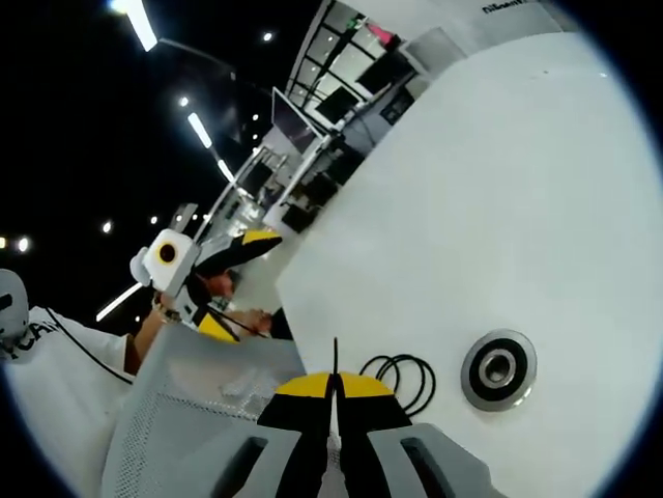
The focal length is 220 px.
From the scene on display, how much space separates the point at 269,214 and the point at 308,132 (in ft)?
10.65

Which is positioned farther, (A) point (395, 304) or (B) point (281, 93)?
(B) point (281, 93)

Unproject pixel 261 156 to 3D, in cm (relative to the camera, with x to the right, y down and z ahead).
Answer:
(-177.6, -262.6, 467.3)

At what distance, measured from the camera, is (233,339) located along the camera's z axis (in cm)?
17.5

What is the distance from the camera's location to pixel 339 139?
0.69 meters

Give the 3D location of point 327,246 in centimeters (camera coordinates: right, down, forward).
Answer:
(-1.1, -3.0, 38.4)

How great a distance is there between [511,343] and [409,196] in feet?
0.74

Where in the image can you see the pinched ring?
(335, 352)

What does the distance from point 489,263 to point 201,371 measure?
31.2 centimetres

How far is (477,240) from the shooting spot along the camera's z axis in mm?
146

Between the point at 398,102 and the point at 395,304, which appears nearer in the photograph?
the point at 395,304

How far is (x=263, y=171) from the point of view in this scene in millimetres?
3234

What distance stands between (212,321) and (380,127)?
2.10 metres

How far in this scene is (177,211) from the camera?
356.9 centimetres

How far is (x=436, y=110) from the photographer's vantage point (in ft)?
1.19

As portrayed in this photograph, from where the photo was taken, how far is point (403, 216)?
0.25 meters

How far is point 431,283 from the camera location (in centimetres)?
16.3

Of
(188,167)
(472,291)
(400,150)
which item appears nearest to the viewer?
(472,291)
